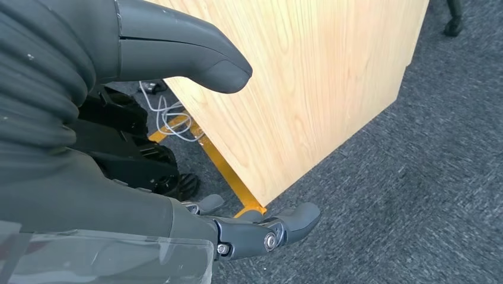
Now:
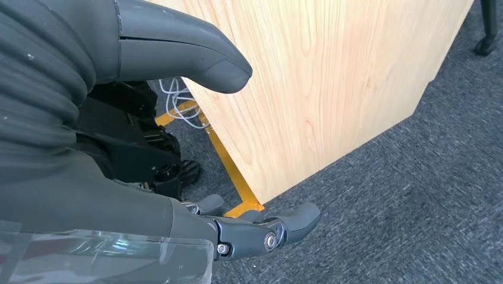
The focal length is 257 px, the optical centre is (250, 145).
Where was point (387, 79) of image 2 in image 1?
[366, 68]
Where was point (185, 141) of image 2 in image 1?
[180, 155]
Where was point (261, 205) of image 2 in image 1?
[263, 207]
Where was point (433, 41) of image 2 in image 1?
[403, 27]
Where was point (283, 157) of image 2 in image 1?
[277, 156]
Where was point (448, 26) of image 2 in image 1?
[415, 12]
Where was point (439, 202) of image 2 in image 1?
[434, 179]
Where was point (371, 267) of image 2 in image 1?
[378, 252]
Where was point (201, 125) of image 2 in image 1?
[193, 138]
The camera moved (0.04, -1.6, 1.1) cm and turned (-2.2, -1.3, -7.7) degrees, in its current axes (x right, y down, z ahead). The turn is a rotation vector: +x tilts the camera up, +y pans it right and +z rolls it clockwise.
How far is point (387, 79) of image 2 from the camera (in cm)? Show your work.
In image 1: (366, 68)
Lens distortion: small
With the camera's turn undone = (366, 68) rotated by (2.2, 1.3, 7.7) degrees = (385, 73)
Disparity in y = 73 - 79 = -6 px, too small to triangulate
Estimated depth: about 57.0 cm
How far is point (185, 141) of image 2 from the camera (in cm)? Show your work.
In image 1: (180, 155)
Lens distortion: small
With the camera's turn undone = (180, 155) rotated by (2.2, 1.3, 7.7) degrees = (186, 136)
Disparity in y = 136 - 141 = -5 px, too small to triangulate
Estimated depth: about 95.4 cm
